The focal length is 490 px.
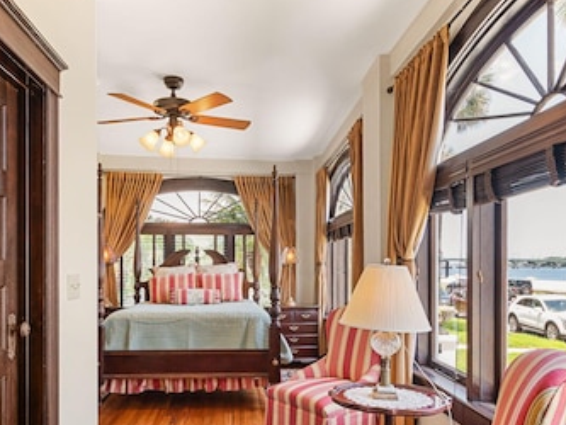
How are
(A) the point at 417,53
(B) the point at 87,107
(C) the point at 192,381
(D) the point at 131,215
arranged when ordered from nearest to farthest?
(B) the point at 87,107
(A) the point at 417,53
(C) the point at 192,381
(D) the point at 131,215

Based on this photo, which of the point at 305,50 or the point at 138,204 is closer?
the point at 305,50

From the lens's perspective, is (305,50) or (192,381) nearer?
(305,50)

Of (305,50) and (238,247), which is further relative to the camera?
(238,247)

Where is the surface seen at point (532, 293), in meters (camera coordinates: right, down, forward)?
(1.13, 0.38, 2.30)

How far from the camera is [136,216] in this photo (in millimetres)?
6584

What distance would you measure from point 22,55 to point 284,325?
469 centimetres

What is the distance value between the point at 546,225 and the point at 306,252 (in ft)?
16.1

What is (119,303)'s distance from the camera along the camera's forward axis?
6530 mm

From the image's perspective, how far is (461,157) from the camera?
2.77 metres

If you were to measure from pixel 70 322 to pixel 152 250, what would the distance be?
4.78 m

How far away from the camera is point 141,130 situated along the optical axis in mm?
5338

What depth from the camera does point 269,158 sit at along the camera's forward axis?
6.89 meters

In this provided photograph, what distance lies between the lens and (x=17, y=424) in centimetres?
182

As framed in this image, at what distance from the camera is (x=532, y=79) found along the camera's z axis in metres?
2.34

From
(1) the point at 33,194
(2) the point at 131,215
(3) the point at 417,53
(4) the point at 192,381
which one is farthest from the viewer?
(2) the point at 131,215

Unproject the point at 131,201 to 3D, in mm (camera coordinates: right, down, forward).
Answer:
(-2097, -134, 6575)

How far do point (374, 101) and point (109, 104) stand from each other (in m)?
2.47

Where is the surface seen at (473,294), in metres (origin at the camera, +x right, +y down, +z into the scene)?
(1.01, 0.46, 2.68)

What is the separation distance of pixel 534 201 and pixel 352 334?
4.55 ft

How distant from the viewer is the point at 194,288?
5.99 m

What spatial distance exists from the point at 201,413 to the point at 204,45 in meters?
2.90

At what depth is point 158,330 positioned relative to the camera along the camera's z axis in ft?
13.9
